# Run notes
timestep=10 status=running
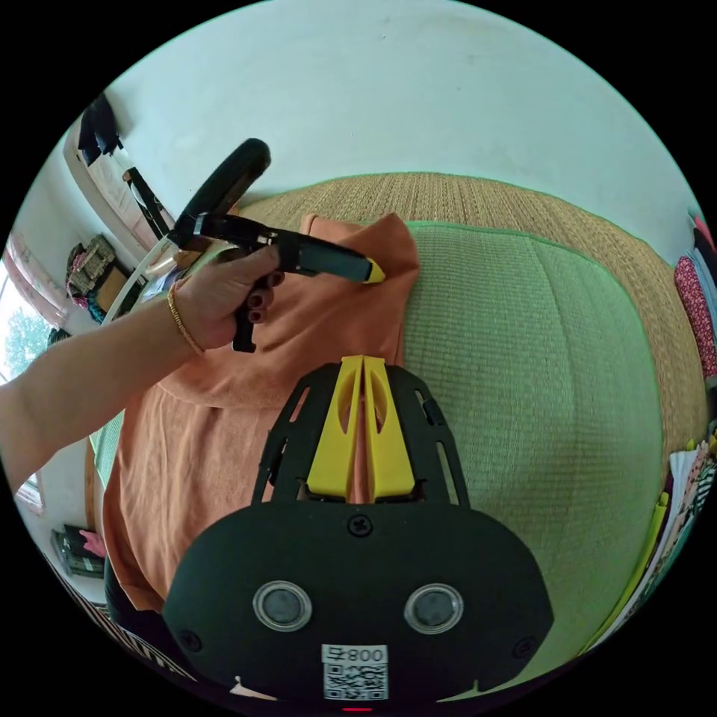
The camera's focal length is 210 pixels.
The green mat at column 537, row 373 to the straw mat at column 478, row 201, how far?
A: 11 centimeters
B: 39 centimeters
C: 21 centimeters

B

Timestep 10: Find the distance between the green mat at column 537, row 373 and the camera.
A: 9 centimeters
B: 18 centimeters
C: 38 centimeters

B

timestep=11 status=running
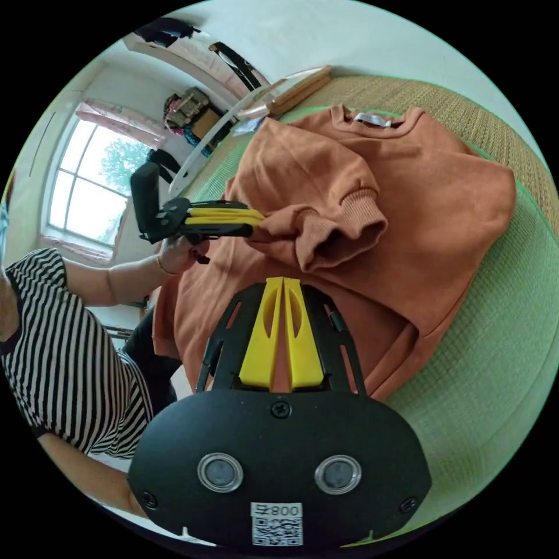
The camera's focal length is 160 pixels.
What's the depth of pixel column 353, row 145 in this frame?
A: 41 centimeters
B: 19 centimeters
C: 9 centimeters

B

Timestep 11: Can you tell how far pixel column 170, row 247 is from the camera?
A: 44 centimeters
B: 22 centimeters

B

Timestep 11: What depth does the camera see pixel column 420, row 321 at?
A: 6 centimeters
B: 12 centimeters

B

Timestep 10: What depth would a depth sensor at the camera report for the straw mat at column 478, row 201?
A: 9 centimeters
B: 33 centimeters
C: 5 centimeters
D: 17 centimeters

B

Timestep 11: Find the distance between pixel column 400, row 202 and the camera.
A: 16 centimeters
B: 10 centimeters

A

